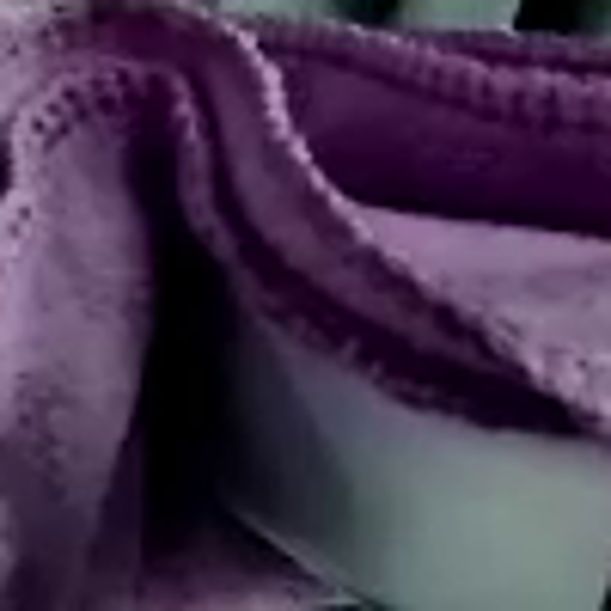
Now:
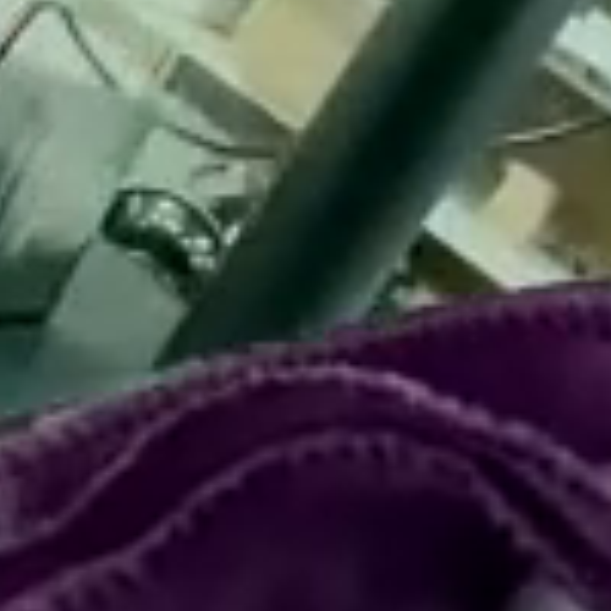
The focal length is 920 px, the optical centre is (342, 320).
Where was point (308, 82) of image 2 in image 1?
hidden
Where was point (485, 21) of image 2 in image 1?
out of view
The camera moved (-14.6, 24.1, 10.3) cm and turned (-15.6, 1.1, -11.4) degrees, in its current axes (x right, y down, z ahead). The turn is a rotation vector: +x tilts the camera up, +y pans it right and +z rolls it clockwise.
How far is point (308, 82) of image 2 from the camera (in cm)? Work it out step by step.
In image 1: hidden, so can't triangulate
Depth by eye ≈ 165.6 cm
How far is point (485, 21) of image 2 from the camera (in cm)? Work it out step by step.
In image 1: out of view, so can't triangulate
Depth by eye ≈ 26.5 cm
